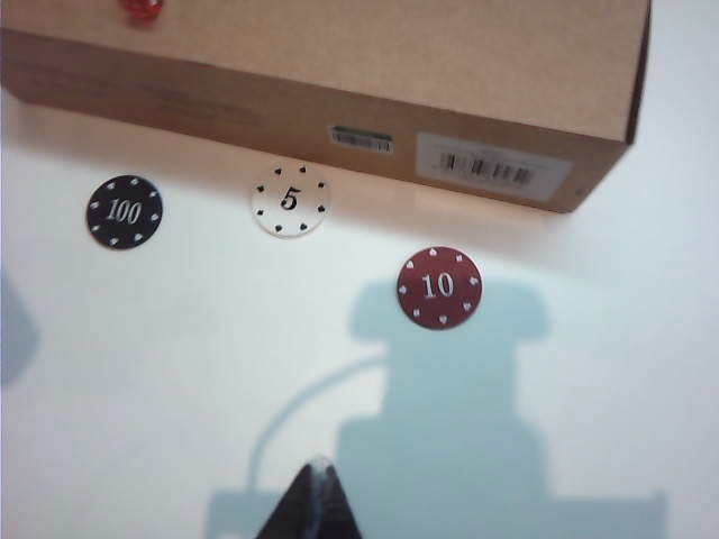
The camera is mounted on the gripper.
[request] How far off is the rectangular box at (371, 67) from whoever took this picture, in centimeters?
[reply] ~18.8 centimeters.
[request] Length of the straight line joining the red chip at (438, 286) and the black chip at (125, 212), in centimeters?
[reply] ~15.9 centimeters.
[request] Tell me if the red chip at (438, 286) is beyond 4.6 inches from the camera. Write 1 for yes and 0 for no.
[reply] 1
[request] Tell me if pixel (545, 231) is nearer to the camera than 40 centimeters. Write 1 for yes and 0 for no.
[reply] 1
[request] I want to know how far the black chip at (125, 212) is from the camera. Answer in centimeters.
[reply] ~25.5 centimeters.
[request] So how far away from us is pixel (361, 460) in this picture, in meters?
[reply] ~0.224 meters.
